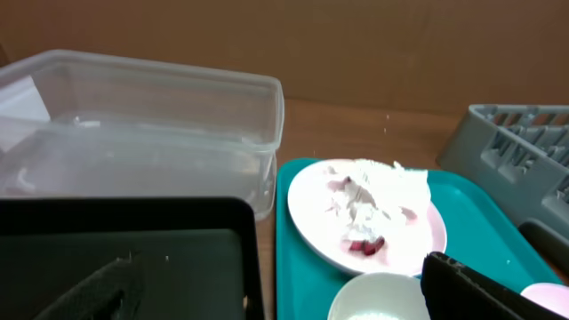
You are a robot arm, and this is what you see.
In this wrist-cam shot, is the plate near (418, 244) right of the fingers? (yes/no) Answer: yes
Is the plate near (418, 244) still farther away than 0.3 m along the line the tool tip is pointing? (yes/no) Answer: no
